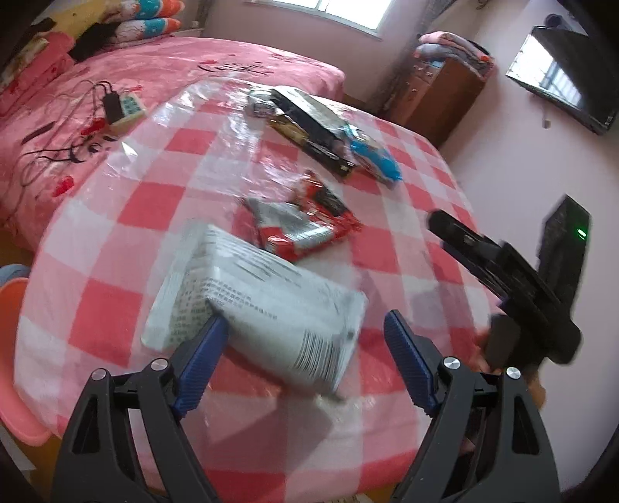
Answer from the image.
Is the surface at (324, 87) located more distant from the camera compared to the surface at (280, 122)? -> yes
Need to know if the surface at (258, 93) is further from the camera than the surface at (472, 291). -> yes
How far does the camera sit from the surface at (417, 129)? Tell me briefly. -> Seen from the camera, the surface at (417, 129) lies at a depth of 1308 millimeters.
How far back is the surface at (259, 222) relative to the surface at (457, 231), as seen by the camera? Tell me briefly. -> The surface at (259, 222) sits deeper in the scene than the surface at (457, 231), by 37 millimeters.
